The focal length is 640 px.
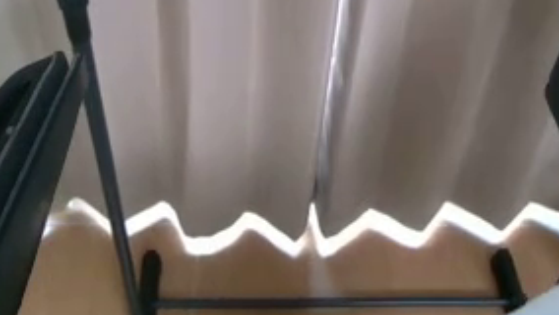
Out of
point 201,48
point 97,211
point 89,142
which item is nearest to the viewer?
point 201,48

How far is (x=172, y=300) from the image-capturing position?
4.507 feet

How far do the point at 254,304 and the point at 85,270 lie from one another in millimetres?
380

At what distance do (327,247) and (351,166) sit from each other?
266mm

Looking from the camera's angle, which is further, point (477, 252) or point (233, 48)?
point (477, 252)

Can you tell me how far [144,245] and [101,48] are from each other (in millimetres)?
552

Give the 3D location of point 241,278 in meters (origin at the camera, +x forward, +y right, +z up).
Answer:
(1.430, -0.084, -0.260)

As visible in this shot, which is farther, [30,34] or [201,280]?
[201,280]

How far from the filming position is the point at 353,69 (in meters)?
1.09

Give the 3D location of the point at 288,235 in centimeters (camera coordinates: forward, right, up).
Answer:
(147.1, 1.9, -17.1)

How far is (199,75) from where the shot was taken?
1.10 m

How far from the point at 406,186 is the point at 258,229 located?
351mm

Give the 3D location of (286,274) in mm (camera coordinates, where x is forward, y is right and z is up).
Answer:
(1442, 15, -253)

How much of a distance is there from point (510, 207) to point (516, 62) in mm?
389

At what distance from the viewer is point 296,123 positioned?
120.7 cm

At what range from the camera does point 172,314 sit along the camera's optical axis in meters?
1.36

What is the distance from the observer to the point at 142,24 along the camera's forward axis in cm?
104.3

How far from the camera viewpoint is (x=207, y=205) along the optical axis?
138.5 centimetres

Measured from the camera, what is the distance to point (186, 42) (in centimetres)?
103.5

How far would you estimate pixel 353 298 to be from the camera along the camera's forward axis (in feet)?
4.58

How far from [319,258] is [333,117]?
41.9 centimetres

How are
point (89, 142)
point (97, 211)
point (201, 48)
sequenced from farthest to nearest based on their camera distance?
point (97, 211) → point (89, 142) → point (201, 48)
